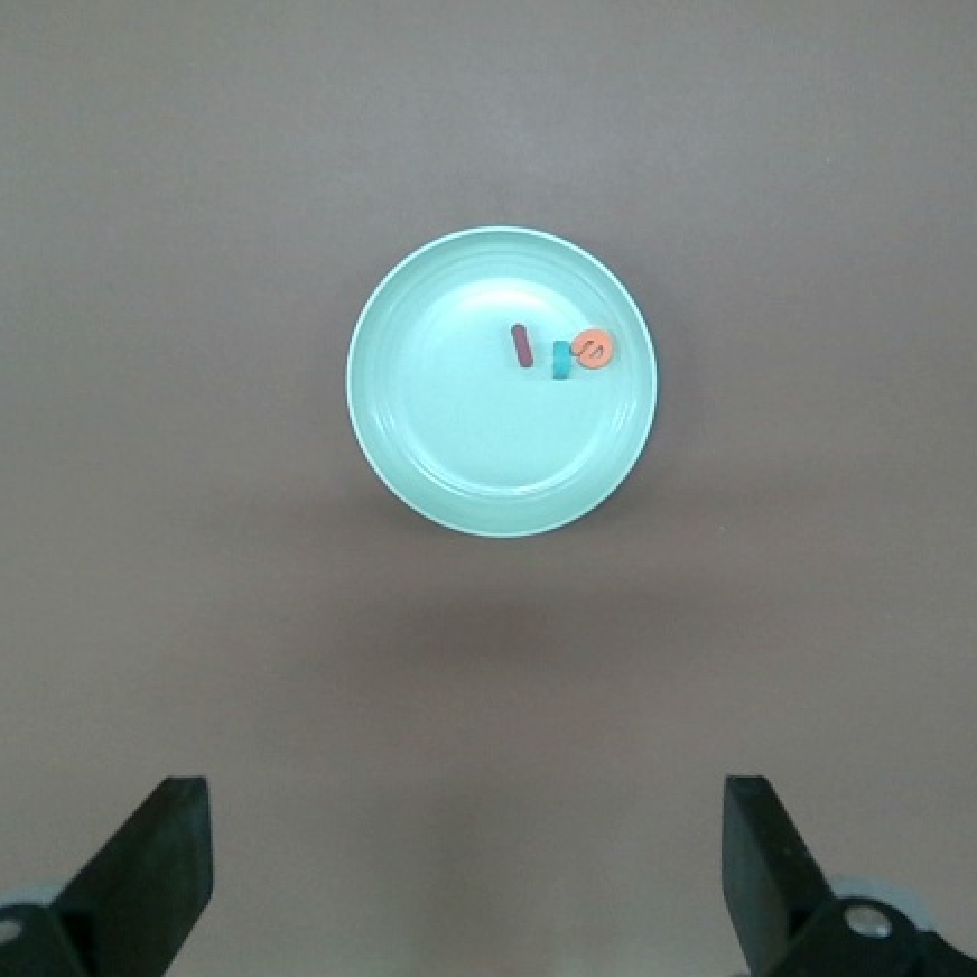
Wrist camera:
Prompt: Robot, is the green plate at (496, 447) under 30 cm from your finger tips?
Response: Nope.

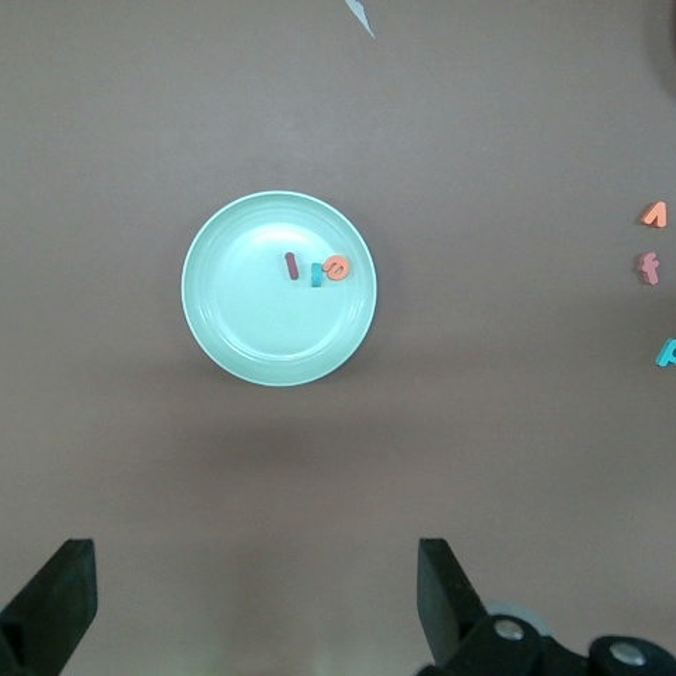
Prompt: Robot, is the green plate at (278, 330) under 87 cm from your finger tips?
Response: Yep.

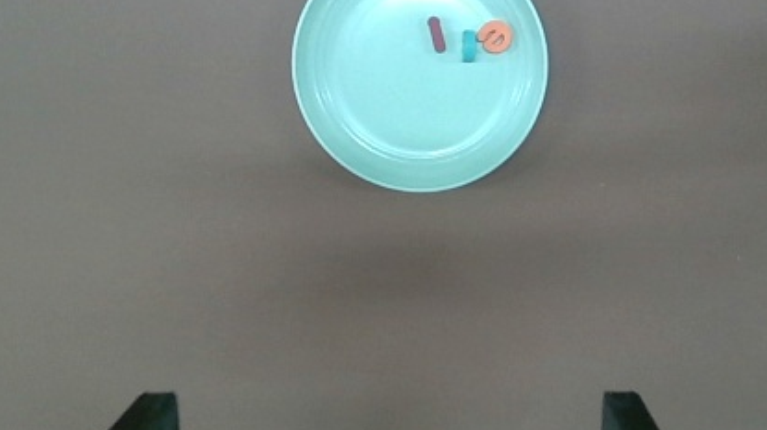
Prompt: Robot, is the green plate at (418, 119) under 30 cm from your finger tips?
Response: Nope.

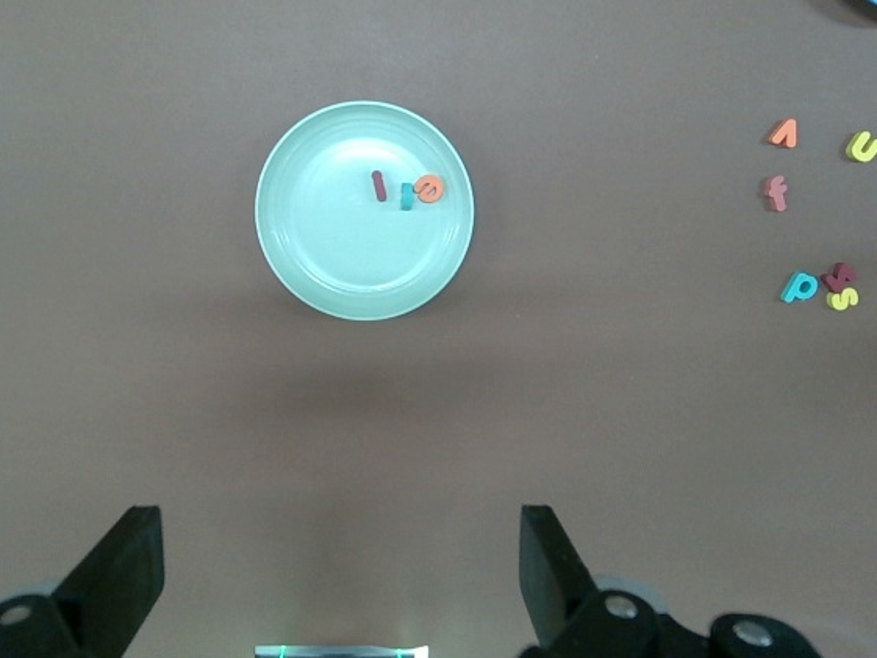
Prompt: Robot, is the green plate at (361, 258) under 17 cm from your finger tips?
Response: Nope.

